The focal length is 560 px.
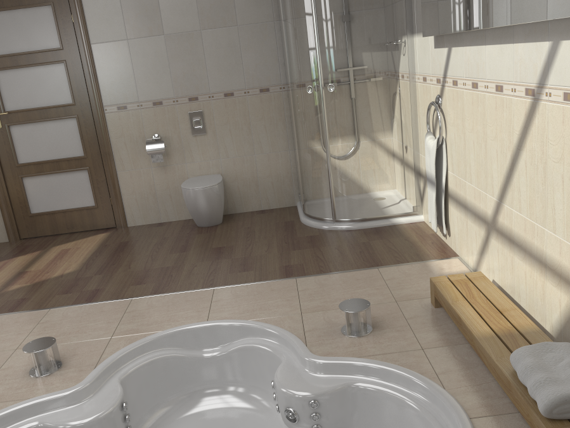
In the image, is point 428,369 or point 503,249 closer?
point 428,369

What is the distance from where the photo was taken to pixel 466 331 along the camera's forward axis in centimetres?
233

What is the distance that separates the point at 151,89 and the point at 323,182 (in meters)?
1.70

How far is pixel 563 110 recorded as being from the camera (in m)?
2.02

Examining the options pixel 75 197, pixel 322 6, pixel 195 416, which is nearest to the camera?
pixel 195 416

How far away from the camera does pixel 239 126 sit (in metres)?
4.84

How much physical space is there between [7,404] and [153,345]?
2.27ft

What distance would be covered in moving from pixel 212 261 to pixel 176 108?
157 centimetres

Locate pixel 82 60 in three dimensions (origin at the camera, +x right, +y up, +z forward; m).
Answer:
(-1.66, 1.26, 4.64)

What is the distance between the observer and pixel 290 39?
4087 mm

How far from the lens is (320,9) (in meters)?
3.84

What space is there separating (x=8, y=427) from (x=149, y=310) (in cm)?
100

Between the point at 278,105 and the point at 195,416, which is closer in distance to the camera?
the point at 195,416

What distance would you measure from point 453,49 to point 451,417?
1.99 metres

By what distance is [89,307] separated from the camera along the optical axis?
11.0 feet

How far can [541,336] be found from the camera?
2.17 metres

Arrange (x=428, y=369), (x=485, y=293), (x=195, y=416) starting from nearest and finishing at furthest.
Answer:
1. (x=428, y=369)
2. (x=485, y=293)
3. (x=195, y=416)

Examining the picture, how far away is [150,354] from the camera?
9.20 feet

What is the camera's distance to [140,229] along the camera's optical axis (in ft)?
16.1

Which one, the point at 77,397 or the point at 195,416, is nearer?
the point at 77,397

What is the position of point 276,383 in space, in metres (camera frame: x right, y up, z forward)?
(-0.04, -0.73, 2.43)

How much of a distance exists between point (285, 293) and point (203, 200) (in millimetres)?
1558

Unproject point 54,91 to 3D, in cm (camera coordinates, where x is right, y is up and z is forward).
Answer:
(-193, 103, 474)
